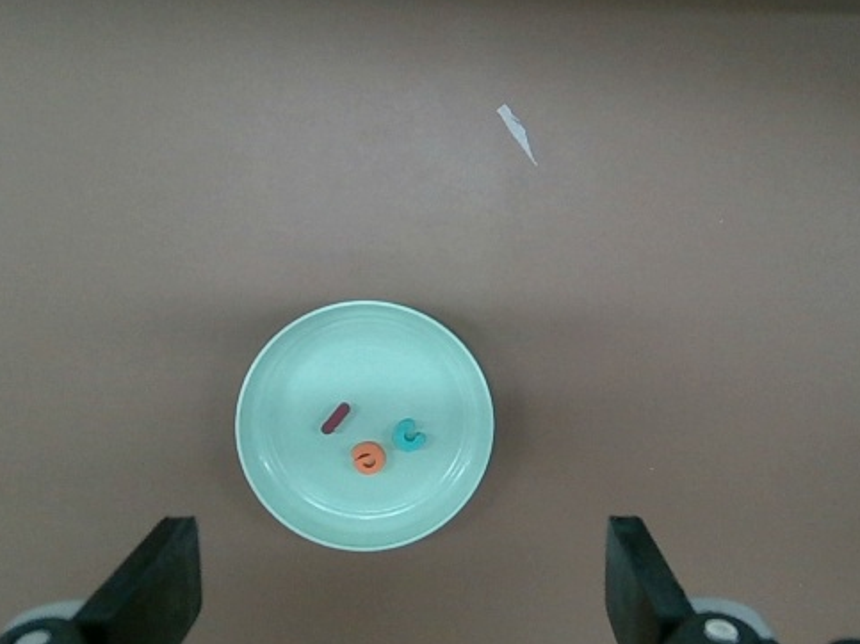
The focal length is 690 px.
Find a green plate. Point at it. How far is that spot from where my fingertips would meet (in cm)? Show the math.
Where the fingertips would meet: at (405, 531), depth ≈ 16.4 cm
Green plate: at (374, 356), depth ≈ 54.7 cm
Ahead = object depth - fingertip depth = 54.7 - 16.4 = 38.3 cm
Right of the fingertips ≈ -4.8 cm
Down from the fingertips ≈ 0.6 cm
Distance = √(ahead² + right² + down²) = √(38.3² + (-4.8)² + 0.6²) = 38.6 cm
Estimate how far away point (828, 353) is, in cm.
57.6
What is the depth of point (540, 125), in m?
0.550
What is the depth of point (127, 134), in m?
0.532
